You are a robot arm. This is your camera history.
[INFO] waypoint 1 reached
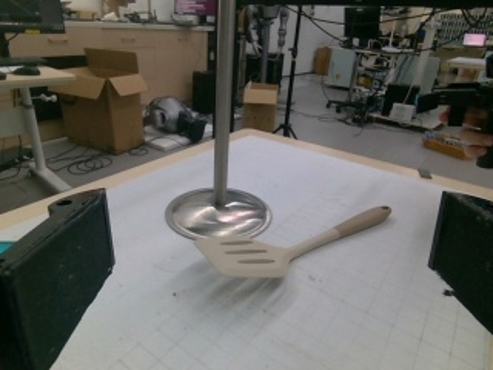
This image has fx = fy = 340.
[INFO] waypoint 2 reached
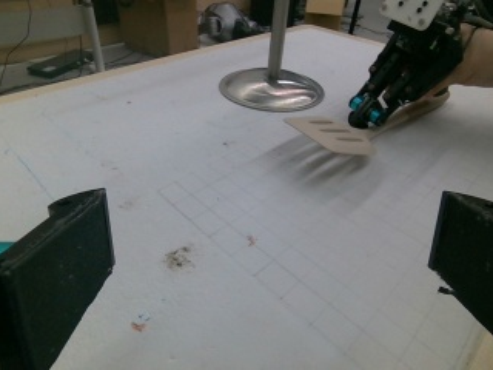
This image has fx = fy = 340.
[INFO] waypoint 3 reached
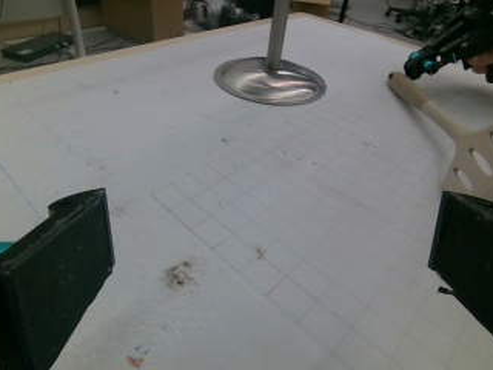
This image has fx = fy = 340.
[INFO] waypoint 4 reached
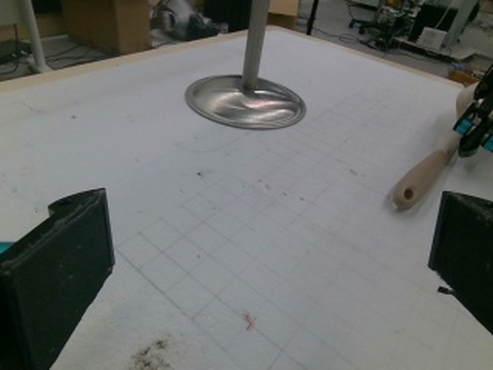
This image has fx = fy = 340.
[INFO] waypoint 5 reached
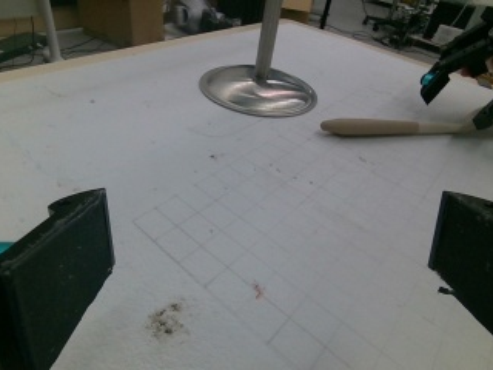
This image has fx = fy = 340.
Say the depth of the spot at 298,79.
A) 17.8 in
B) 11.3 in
A
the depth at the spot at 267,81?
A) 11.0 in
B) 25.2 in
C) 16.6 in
C
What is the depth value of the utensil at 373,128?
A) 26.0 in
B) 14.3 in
B
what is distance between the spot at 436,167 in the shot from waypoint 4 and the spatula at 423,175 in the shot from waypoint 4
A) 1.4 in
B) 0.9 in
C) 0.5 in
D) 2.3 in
A
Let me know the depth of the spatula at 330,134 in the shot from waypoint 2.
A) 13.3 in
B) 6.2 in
A
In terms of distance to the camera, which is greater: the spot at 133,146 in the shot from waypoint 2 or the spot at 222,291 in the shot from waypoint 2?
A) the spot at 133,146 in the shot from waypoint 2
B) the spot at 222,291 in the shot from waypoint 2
A
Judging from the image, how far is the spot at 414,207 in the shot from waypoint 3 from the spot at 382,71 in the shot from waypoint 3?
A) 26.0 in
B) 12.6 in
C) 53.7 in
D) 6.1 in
B
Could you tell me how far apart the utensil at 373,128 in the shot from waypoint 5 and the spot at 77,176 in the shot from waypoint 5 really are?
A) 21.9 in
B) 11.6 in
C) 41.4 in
B
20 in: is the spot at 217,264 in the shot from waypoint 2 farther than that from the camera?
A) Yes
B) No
B
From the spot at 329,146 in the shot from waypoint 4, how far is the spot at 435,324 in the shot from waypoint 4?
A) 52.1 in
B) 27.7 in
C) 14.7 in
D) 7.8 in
D
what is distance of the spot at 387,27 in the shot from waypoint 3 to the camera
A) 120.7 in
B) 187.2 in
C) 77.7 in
A
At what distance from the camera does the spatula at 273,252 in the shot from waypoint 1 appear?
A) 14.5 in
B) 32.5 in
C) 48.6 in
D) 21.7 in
A
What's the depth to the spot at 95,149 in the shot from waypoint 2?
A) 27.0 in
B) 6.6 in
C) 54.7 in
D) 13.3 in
D
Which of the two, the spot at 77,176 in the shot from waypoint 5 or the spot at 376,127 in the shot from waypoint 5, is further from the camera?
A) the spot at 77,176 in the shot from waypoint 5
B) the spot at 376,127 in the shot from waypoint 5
B
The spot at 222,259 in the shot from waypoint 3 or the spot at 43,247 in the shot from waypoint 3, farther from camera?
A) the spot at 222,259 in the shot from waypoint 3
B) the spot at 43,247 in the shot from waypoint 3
A
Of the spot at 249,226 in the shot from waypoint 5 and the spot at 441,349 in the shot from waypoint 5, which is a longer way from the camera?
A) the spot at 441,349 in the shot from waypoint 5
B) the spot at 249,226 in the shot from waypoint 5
B
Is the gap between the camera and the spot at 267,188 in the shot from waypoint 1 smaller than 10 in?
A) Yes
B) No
B
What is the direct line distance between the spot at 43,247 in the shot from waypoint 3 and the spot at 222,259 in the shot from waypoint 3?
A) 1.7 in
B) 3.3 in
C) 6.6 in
C
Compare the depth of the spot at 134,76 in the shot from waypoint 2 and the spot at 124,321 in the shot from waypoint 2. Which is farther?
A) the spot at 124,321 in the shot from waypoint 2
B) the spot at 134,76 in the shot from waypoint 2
B
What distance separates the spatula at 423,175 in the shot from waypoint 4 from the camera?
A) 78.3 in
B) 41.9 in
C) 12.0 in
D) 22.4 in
C
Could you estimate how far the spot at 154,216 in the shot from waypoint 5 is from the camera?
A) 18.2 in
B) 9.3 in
B
